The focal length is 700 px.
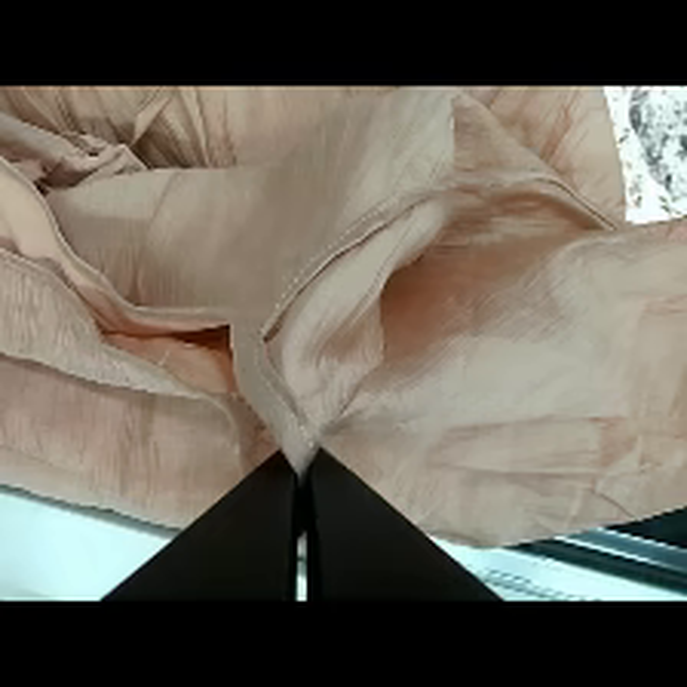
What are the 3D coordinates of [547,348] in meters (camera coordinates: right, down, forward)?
(0.120, -0.016, 0.340)

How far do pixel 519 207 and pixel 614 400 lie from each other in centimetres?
11.1

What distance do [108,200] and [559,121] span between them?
0.232m

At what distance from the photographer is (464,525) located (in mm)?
388

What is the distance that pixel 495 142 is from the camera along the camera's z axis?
1.146 ft

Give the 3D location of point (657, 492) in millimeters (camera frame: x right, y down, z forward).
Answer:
(191, 59, 374)

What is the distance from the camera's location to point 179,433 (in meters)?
0.398

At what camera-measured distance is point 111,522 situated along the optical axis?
44.3 cm

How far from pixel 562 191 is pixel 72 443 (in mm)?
298

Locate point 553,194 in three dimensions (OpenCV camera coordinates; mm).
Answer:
(129, -94, 355)

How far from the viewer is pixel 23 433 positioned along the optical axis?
411mm

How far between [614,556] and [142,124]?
343mm

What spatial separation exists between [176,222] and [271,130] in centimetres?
6.8

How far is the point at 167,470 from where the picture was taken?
0.400m

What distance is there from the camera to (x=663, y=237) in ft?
1.130

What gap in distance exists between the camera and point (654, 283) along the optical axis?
348mm

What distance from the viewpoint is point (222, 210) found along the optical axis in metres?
0.362

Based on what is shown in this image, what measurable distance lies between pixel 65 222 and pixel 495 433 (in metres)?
0.250
